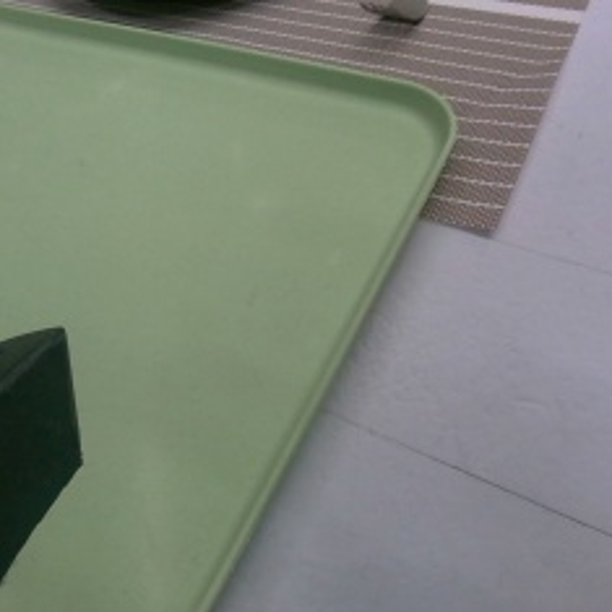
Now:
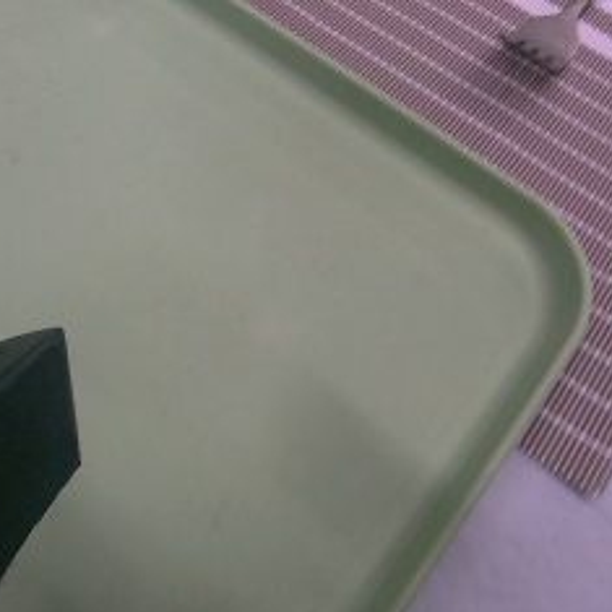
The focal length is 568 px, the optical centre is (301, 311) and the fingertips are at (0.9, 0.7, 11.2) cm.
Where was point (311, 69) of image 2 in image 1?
[251, 63]
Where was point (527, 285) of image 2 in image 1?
[419, 137]
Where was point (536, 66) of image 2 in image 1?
[403, 24]
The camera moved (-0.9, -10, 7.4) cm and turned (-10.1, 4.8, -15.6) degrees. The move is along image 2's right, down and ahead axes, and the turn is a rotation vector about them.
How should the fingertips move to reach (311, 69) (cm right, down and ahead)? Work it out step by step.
Same point in image 1: (251, 63)
Lens distortion: small
Corrected for the turn = (251, 63) rotated by (10.1, -4.8, 15.6) degrees = (286, -80)
Parallax in y = -80 - 69 = -149 px
Pixels from centre = -80 - 311 = -391 px
Depth = (focal length · move down - pixels from centre · move ahead) / parallax = (568 · (-10) - (-391) · 7.4) / (-149) = (-5680 - (-2893.4)) / (-149) = -2786.6 / (-149) = 18.7 cm
Right of the camera = (x - centre x) · depth / focal length = (311 - 301) · 18.7 / 568 = 0.3 cm
Down from the camera = (y - centre y) · depth / focal length = (69 - 311) · 18.7 / 568 = -8.0 cm
From the fingertips = (right, down, depth) - fingertips = (0.3, -8.0, 18.7) - (0.9, 0.7, 11.2) = (-0.6, -8.7, 7.5) cm
Between the fingers? no
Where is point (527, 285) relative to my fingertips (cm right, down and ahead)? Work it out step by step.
Same point in image 1: (419, 137)
Lens distortion: small
Corrected for the turn = (419, 137) rotated by (10.1, -4.8, 15.6) degrees = (435, 60)
Parallax in y = 60 - 285 = -225 px
Pixels from centre = 60 - 311 = -251 px
Depth = (focal length · move down - pixels from centre · move ahead) / parallax = (568 · (-10) - (-251) · 7.4) / (-225) = (-5680 - (-1857.4)) / (-225) = -3822.6 / (-225) = 17.0 cm
Right of the camera = (x - centre x) · depth / focal length = (527 - 301) · 17.0 / 568 = 6.8 cm
Down from the camera = (y - centre y) · depth / focal length = (285 - 311) · 17.0 / 568 = -0.8 cm
From the fingertips = (right, down, depth) - fingertips = (6.8, -0.8, 17.0) - (0.9, 0.7, 11.2) = (5.9, -1.5, 5.8) cm
Between the fingers? no
